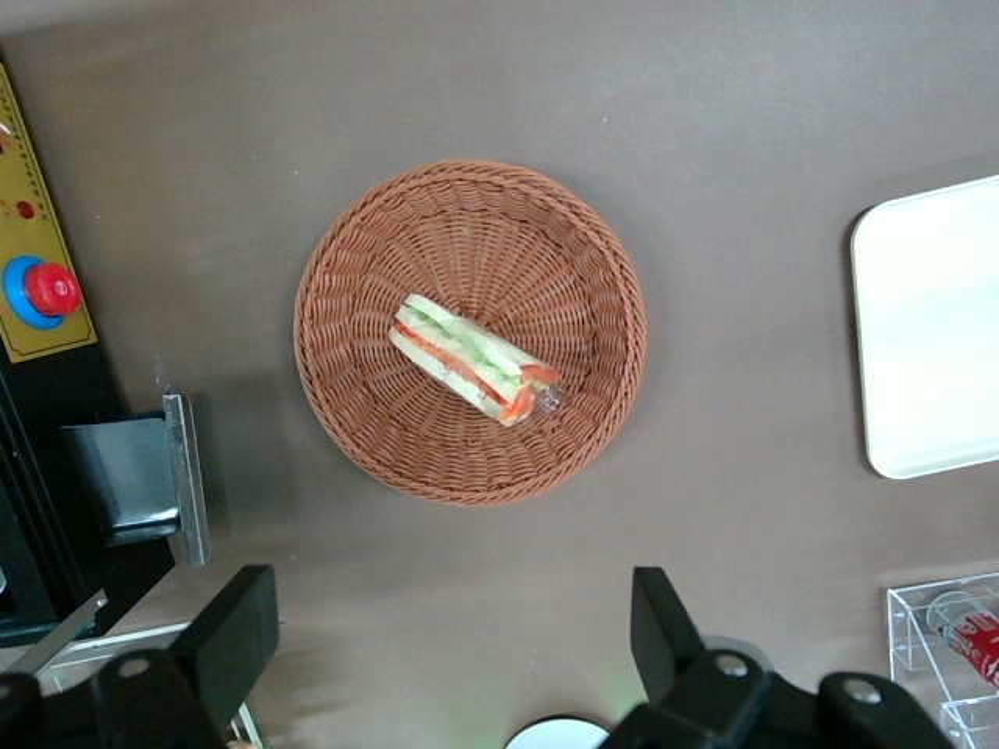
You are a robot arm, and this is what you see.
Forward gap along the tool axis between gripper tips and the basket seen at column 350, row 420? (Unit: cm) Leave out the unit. 37.2
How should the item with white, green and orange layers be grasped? Gently, without squeezing it.
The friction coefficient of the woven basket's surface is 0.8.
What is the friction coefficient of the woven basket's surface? 0.8
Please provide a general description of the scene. A round woven basket holding a wrapped sandwich rests on a plain grey surface. A white rectangular tray lies to the right, above a clear rack containing a bottle with a red label. A black machine with a yellow panel and a red button stands at the left, and dark gripper parts are visible along the bottom edge.
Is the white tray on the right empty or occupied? The visible part of the white tray is empty.
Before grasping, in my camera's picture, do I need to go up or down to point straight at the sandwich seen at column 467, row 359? up
